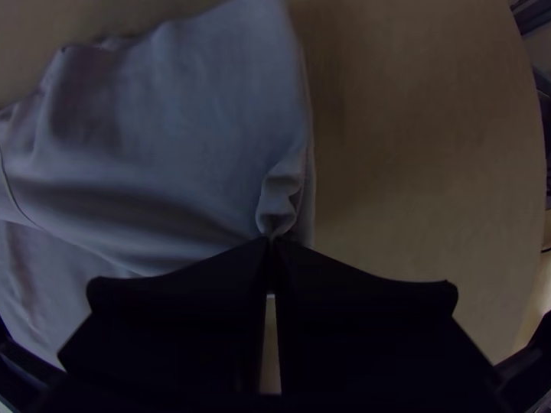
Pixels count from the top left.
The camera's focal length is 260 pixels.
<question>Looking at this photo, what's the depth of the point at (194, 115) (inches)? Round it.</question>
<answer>5 in.</answer>
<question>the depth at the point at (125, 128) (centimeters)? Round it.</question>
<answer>12 cm.</answer>
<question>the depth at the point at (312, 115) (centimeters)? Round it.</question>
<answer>14 cm.</answer>
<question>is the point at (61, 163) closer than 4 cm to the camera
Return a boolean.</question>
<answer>False</answer>
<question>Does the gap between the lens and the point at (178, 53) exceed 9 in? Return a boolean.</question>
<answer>False</answer>
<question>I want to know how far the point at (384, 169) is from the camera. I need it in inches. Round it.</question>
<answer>6 in.</answer>
